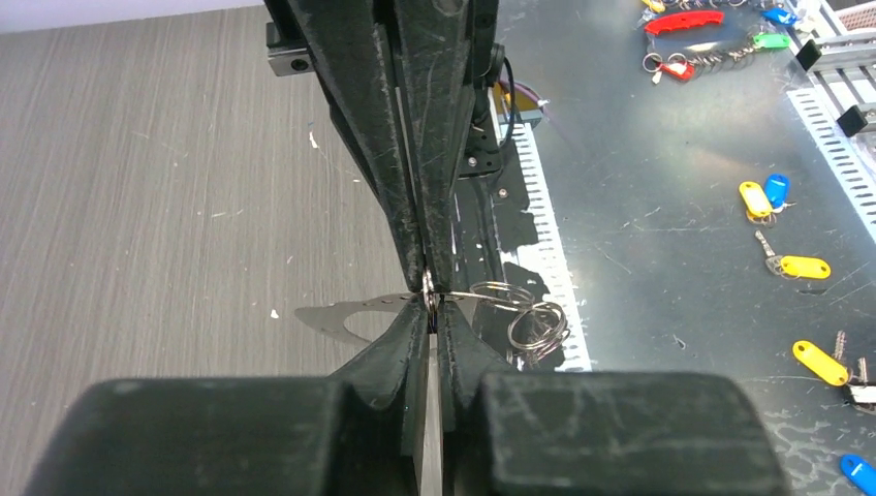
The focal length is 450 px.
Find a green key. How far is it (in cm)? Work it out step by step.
Pixel: (771, 40)
Edges: (753, 41), (789, 41)
Apparent size = 789 − 753 = 36 px
Real size ≈ 4.8 cm
Distance from the camera = focal length × real size / apparent size = 450 × 4.8 / 36 = 60.0 cm
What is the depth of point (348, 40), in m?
0.10
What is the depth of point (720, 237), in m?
0.49
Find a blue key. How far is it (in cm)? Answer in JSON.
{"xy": [855, 467], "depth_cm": 38.5}
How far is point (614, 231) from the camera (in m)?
0.50
